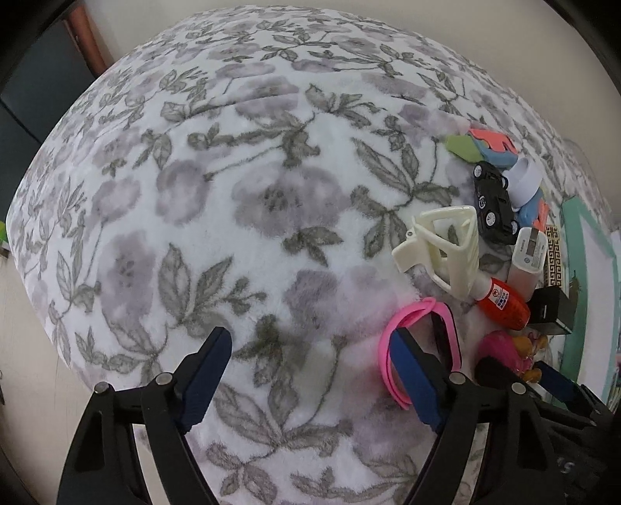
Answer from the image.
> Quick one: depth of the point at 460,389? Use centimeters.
6.1 centimeters.
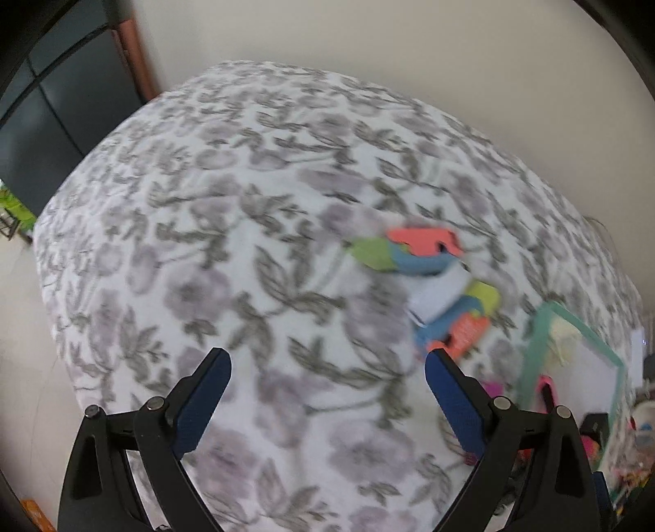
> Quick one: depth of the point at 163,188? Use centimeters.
27.0 centimeters.
